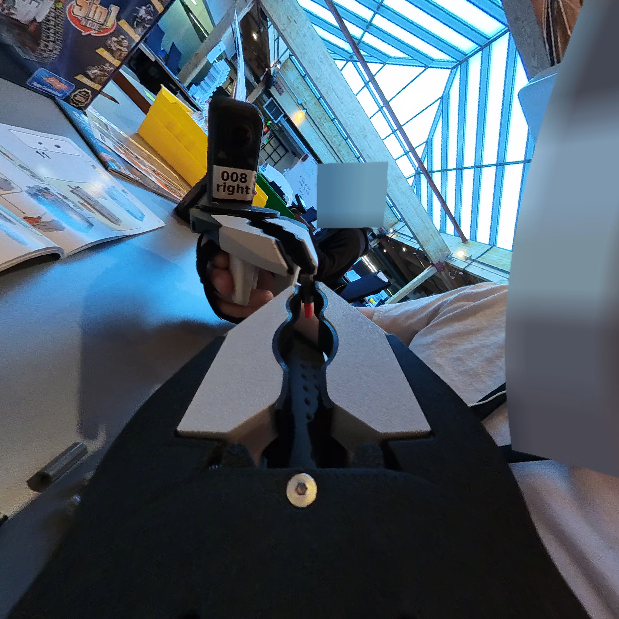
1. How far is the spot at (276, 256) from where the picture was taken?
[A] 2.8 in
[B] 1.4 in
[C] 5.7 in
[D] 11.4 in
C
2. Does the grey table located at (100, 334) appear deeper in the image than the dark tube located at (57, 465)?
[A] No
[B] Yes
B
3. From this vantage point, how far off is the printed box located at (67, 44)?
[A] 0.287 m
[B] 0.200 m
A
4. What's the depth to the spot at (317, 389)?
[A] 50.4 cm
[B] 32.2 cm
B
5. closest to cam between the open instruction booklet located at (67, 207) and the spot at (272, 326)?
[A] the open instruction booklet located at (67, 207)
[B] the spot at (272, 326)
B
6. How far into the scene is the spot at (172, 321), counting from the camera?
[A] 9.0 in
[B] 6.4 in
A
